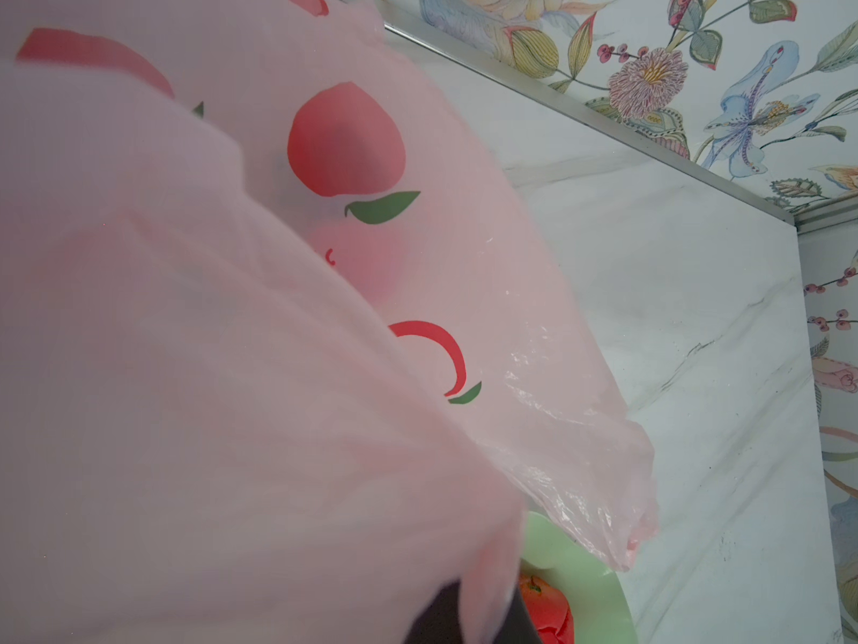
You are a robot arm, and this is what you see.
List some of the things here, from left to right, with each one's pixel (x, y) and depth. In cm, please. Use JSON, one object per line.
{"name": "red tomato", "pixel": [549, 612], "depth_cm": 23.8}
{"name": "light green bowl", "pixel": [595, 595], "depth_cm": 26.8}

